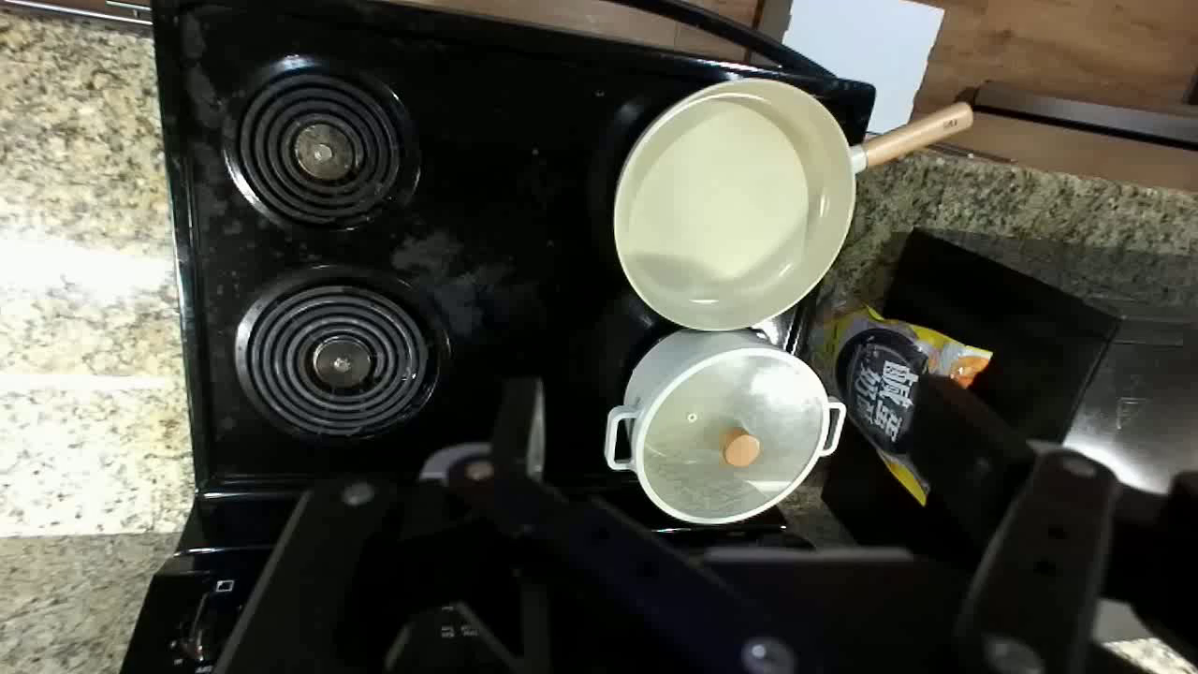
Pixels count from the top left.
Which is nearest the camera out of the black stove at x=397, y=137 and the snack bag at x=875, y=352? Answer: black stove
With the gripper opened to 0.12 meters, will the white pot at x=722, y=387 fit between the fingers? Write 1 for yes and 0 for no. Answer: 0
Compute the depth of the white pot at x=722, y=387 in camera coordinates. (Unit: m) Roughly is fine. Just the number. Answer: 0.81
